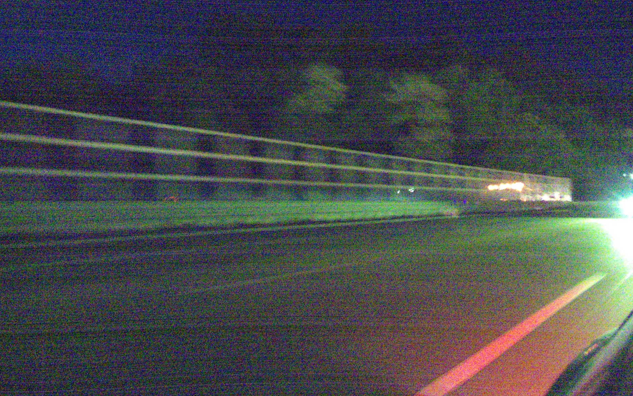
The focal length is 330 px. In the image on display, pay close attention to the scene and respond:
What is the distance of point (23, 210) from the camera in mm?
9597

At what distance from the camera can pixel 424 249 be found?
9.25 metres

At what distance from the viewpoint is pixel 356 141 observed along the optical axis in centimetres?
3615

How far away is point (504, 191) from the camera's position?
3455 cm

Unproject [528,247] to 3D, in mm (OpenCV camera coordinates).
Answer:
(6275, 1413, 9982)

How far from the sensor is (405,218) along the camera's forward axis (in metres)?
21.4

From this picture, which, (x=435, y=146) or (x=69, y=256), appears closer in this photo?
(x=69, y=256)

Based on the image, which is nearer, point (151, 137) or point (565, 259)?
point (565, 259)

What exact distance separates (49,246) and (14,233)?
198 centimetres

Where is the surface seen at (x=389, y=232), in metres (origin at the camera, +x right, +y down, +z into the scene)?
(2.92, 1.35, 13.57)

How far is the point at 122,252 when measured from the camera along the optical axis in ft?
27.8

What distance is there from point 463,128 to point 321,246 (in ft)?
135

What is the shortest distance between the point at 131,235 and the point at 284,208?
21.1ft

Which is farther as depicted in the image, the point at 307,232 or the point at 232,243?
the point at 307,232

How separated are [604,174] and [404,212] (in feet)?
205

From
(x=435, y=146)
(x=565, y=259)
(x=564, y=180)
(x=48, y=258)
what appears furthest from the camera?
(x=564, y=180)

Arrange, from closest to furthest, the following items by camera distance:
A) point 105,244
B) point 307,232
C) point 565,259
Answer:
point 565,259 < point 105,244 < point 307,232

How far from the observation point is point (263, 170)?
87.0ft

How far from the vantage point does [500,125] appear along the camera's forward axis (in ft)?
169

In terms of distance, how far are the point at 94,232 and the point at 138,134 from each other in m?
19.3

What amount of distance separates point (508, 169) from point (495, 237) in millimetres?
33320

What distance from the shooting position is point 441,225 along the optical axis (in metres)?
17.6

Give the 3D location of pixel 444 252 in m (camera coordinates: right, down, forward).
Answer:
(3.36, 1.39, 8.88)
